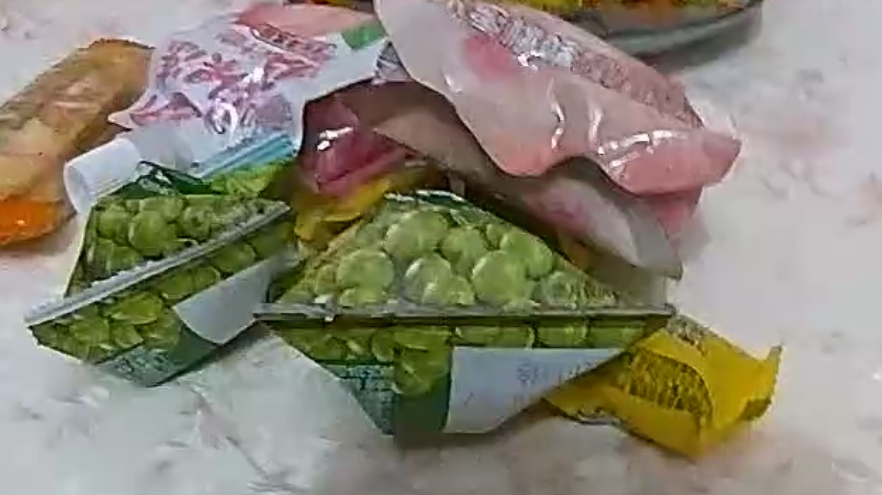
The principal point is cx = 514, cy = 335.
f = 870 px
With axes x right, y down, z forward, give the vector in meters that goes from the camera to the yellow packet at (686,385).
Answer: (0.026, 0.008, 0.135)
